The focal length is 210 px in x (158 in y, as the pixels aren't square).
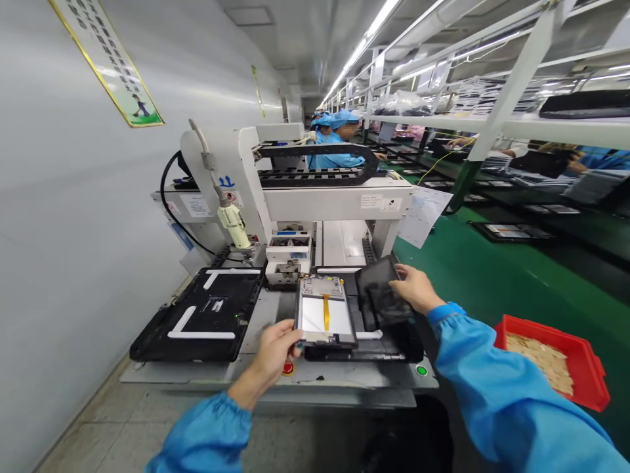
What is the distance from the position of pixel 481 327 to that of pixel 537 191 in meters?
1.510

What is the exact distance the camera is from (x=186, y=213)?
57.8 centimetres

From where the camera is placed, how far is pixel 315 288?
0.485 m

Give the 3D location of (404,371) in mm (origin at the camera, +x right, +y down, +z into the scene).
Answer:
(185, 368, 429)

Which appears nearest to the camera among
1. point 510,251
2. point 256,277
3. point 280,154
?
point 280,154

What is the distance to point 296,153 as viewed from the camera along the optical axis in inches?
18.52

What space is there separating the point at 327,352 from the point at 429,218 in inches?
18.61

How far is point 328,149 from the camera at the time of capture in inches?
18.26

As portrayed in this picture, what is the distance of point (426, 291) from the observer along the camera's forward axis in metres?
0.370

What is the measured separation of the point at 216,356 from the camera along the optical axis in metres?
0.409

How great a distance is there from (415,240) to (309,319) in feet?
1.377

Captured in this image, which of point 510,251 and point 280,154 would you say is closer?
point 280,154

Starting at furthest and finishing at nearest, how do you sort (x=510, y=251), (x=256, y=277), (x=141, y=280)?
1. (x=141, y=280)
2. (x=510, y=251)
3. (x=256, y=277)

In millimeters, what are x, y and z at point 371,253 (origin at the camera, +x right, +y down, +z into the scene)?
(209, 80, 761)

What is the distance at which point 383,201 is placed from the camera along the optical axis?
52.5 centimetres

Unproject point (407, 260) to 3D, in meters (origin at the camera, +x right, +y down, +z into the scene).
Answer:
(0.303, 0.104, 0.676)

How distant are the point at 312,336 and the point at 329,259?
16.08 inches

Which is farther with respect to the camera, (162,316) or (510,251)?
(510,251)

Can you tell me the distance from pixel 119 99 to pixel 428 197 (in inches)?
60.61

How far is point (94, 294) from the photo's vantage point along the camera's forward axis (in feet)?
4.229

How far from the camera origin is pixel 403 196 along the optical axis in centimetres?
51.2

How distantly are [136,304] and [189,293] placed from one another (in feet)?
3.504
